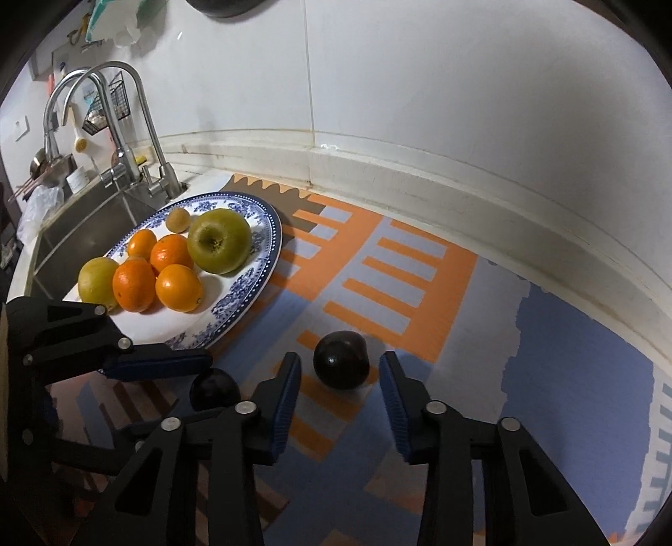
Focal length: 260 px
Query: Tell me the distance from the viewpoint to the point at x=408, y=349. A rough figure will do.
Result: Approximately 0.14 metres.
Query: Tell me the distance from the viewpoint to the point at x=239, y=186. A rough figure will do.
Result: Approximately 0.28 metres.
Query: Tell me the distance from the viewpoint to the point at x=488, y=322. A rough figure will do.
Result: Approximately 0.15 metres.
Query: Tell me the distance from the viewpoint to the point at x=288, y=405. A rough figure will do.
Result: Approximately 0.09 metres.
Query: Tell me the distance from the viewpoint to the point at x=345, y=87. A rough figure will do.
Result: Approximately 0.19 metres.
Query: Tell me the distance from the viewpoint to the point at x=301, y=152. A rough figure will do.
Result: Approximately 0.25 metres.
